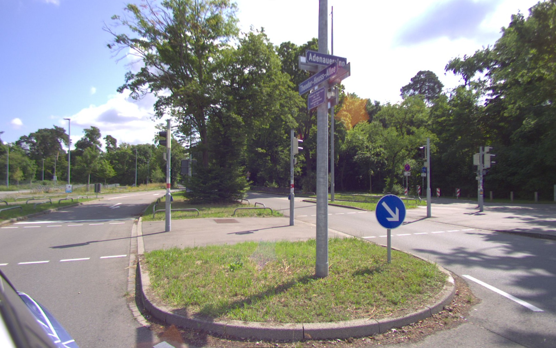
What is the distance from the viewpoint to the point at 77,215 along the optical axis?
14.7m

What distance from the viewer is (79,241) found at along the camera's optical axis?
810 cm

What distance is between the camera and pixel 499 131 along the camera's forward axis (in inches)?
1420

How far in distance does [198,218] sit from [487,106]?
38218mm

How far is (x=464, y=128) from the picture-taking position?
30.3 meters

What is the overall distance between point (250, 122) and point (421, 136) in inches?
790

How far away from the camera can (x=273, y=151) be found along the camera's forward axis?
147 ft

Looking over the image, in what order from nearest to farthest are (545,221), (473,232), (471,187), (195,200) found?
1. (473,232)
2. (545,221)
3. (195,200)
4. (471,187)

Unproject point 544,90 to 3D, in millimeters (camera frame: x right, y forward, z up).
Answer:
(22120, 23561, 6492)

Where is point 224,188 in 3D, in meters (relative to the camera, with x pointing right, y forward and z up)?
(-3.08, 18.00, -0.93)

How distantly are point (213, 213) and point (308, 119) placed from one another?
2418 centimetres

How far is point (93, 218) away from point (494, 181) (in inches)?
1332

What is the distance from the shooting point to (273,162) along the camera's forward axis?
154ft

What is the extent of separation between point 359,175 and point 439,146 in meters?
19.2

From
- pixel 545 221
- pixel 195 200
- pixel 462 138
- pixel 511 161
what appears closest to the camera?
pixel 545 221

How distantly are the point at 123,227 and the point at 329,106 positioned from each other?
9430 mm

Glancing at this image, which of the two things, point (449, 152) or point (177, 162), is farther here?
point (177, 162)

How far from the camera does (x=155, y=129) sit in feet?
74.7

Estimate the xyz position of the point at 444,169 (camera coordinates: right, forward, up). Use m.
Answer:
(20.13, 34.15, 0.42)

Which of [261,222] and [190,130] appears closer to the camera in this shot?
[261,222]

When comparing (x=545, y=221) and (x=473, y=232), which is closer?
(x=473, y=232)

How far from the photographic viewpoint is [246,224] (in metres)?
11.2

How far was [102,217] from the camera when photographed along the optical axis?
14.2m
